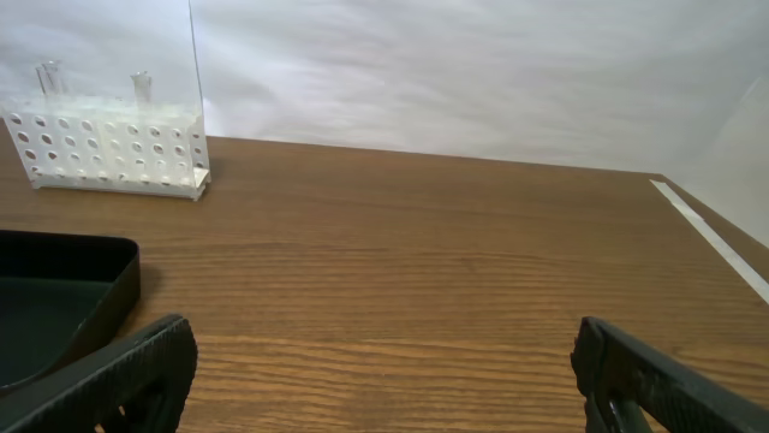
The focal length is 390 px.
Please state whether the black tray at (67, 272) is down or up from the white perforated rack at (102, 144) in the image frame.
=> down
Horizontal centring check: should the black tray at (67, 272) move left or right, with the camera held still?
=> right
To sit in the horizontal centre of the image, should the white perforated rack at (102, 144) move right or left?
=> right
